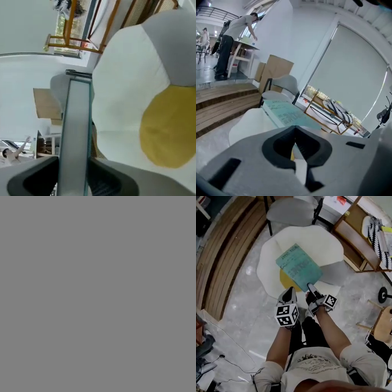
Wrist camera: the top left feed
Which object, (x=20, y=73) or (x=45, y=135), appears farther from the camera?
(x=45, y=135)

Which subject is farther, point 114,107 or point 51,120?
point 51,120

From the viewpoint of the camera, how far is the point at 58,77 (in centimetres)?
85.5

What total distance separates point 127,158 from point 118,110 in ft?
0.977

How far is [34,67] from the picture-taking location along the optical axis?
73.4cm

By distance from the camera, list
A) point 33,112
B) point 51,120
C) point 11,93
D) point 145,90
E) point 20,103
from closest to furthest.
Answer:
point 145,90
point 11,93
point 20,103
point 33,112
point 51,120

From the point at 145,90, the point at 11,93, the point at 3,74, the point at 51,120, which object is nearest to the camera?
the point at 145,90

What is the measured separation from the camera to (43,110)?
1137 mm

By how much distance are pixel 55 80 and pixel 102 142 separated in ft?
2.571

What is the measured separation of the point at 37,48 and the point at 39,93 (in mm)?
561

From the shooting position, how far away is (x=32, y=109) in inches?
42.55

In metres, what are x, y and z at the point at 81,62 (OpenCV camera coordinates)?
(-0.181, -0.419, 0.994)

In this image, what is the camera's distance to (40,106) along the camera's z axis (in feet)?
3.511

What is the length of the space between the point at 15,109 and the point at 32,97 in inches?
18.07

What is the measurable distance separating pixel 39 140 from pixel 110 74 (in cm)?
165.4

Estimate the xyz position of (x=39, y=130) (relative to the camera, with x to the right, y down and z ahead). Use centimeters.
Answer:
(-132.2, 73.1, 154.5)

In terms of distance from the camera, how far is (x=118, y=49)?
43.6 centimetres

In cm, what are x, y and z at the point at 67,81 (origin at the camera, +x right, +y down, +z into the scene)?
(-32.2, -19.3, 89.8)

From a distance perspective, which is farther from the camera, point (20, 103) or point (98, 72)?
point (20, 103)

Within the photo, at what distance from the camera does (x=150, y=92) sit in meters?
0.499

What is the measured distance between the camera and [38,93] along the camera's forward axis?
37.00 inches

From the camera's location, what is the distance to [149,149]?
1.354 feet

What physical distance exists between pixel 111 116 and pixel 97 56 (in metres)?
0.679
